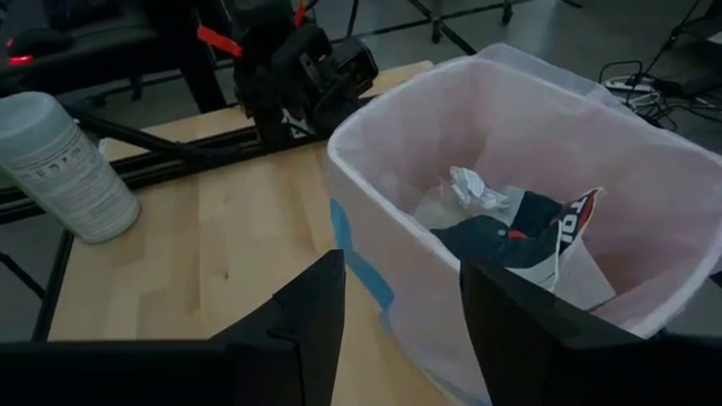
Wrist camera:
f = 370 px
Am I right that the surface at (371,131) is closer to the camera than the surface at (19,116), or not?
Answer: yes
Seen from the camera, which is farther off, the surface at (466,292) or the surface at (160,232)?
Answer: the surface at (160,232)
Say the depth of the surface at (297,248).
Answer: approx. 56.4 centimeters
Looking at this photo, what's the depth of the surface at (392,166)?
Answer: approx. 31.2 centimeters
Depth reading at the surface at (671,59)?
Answer: approx. 232.8 centimeters
Estimate the real-world distance between the surface at (392,166) and the surface at (297,248).
Answer: approx. 30.3 centimeters
